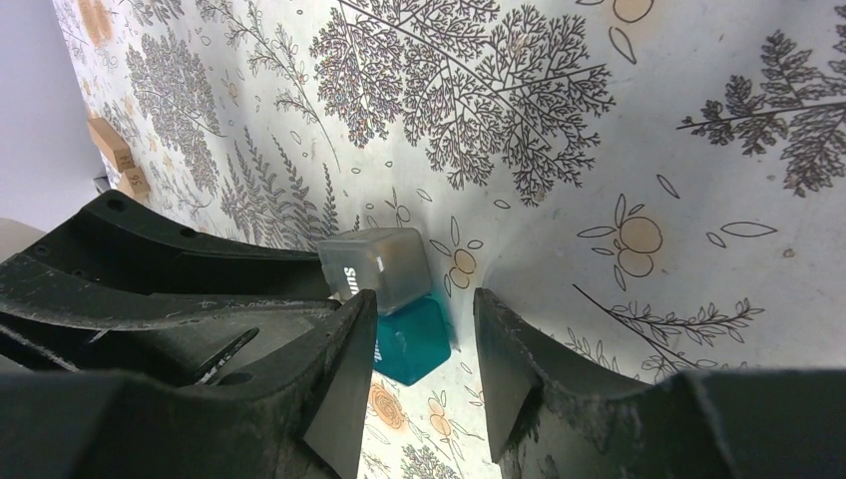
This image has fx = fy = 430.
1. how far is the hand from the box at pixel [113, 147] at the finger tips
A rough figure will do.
0.41 m
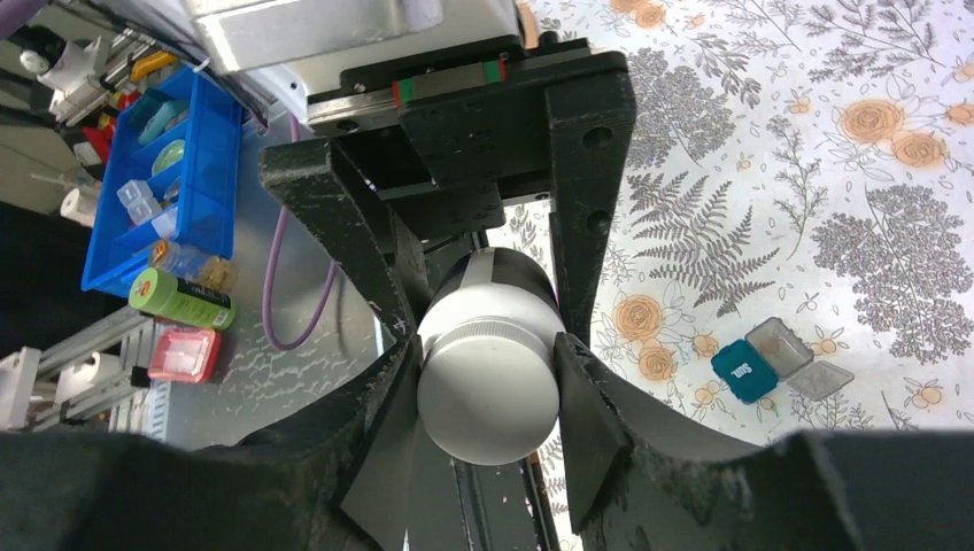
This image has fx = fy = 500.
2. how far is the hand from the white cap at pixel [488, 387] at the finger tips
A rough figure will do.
0.02 m
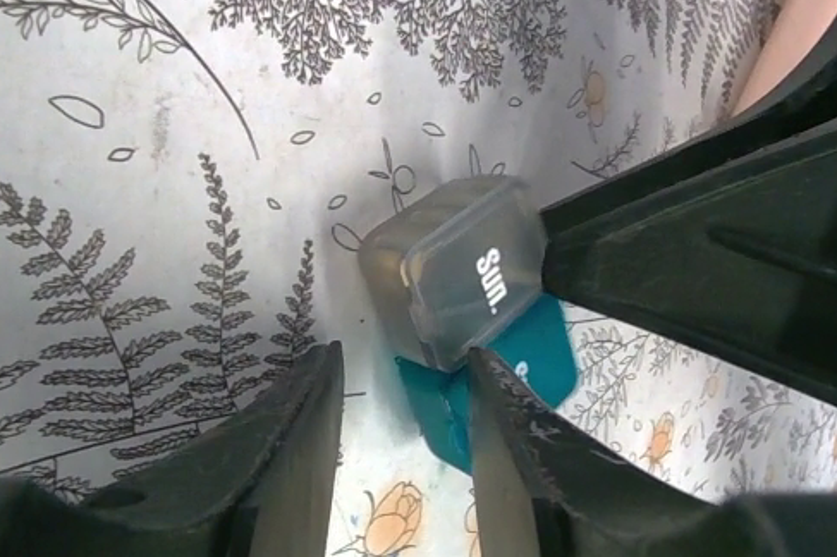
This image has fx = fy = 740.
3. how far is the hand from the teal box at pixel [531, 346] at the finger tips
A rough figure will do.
0.03 m
